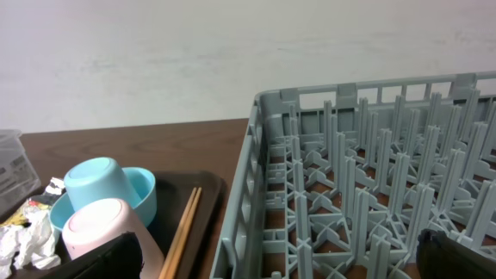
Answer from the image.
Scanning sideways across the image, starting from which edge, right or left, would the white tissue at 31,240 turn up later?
right
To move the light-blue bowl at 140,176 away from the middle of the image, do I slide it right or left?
left
